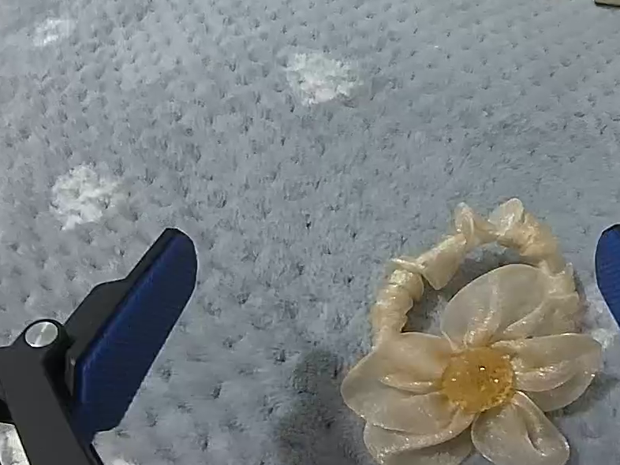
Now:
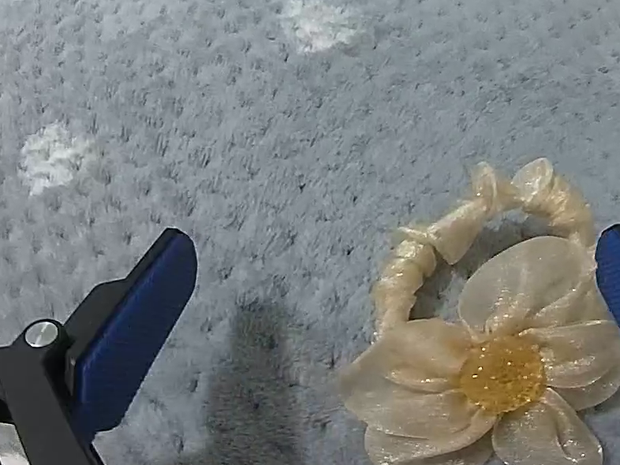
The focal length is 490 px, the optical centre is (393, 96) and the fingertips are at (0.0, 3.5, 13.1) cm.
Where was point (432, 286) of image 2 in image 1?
[420, 308]
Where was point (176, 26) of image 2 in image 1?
[191, 77]
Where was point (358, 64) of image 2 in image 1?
[357, 114]
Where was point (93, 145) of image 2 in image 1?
[120, 186]
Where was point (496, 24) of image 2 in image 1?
[481, 75]
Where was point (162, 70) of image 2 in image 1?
[181, 118]
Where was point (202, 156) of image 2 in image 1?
[220, 197]
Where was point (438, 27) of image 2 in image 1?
[429, 79]
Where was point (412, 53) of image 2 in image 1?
[405, 103]
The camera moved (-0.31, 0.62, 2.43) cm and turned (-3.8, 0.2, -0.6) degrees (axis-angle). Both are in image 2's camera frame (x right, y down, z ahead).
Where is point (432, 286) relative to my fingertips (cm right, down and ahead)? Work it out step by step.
Same point in image 1: (420, 308)
Lens distortion: noticeable, but triangulation still works here
Corrected for the turn = (420, 308) rotated by (3.8, -0.2, 0.6) degrees = (416, 271)
Disparity in x = 416 - 432 = -16 px
Pixels from centre = 416 - 393 = 23 px
Depth = (focal length * move right - pixels from centre * move ahead) / disparity = (490 * (-0.31) - 23 * 2.43) / (-16) = (-151.9 - 55.89) / (-16) = -207.79 / (-16) = 13.0 cm
Right of the camera ~ 1.1 cm
Down from the camera ~ 5.3 cm
Offset = (right, down, depth) - fingertips = (1.1, 5.3, 13.0) - (0.0, 3.5, 13.1) = (1.1, 1.8, -0.1) cm
Would closing now pinch that exact spot? maybe
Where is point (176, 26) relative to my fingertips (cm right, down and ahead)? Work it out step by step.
Same point in image 1: (191, 77)
Lens distortion: too large to triangulate
Estimated depth ~ 21.0 cm
Right of the camera ~ -10.1 cm
Down from the camera ~ -3.3 cm
Offset = (right, down, depth) - fingertips = (-10.1, -3.3, 21.0) - (0.0, 3.5, 13.1) = (-10.1, -6.8, 7.9) cm
Would closing now pinch that exact spot? no
